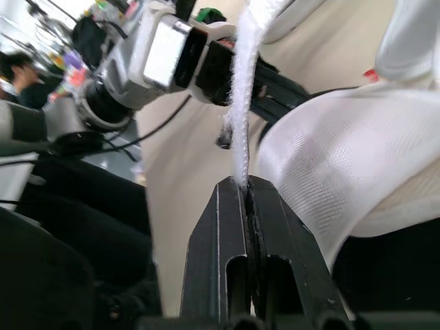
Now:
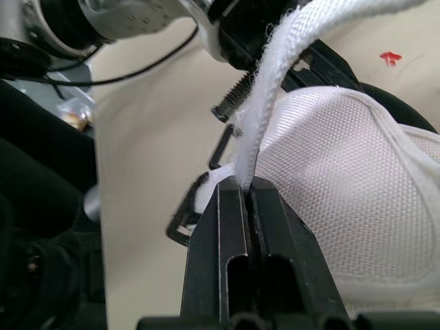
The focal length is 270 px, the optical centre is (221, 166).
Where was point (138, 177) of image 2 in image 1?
[177, 216]
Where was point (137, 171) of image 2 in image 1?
[176, 211]
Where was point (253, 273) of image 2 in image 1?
on the gripper
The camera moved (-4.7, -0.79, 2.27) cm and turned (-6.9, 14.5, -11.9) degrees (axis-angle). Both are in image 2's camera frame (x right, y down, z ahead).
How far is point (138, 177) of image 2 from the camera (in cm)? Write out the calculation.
Same point in image 1: (177, 216)
Lens distortion: small
Corrected for the turn = (177, 216) rotated by (6.9, -14.5, 11.9) degrees = (97, 167)
Disparity in x = 97 - 138 = -41 px
Pixels from centre = 97 - 221 = -124 px
Depth = (focal length * move right - pixels from centre * move ahead) / disparity = (270 * (-4.7) - (-124) * 2.27) / (-41) = (-1269 - (-281.48)) / (-41) = -987.52 / (-41) = 24.1 cm
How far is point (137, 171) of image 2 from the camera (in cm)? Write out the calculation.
Same point in image 1: (176, 211)
Lens distortion: small
Corrected for the turn = (176, 211) rotated by (6.9, -14.5, 11.9) degrees = (97, 162)
Disparity in x = 97 - 137 = -40 px
Pixels from centre = 97 - 221 = -124 px
Depth = (focal length * move right - pixels from centre * move ahead) / disparity = (270 * (-4.7) - (-124) * 2.27) / (-40) = (-1269 - (-281.48)) / (-40) = -987.52 / (-40) = 24.7 cm
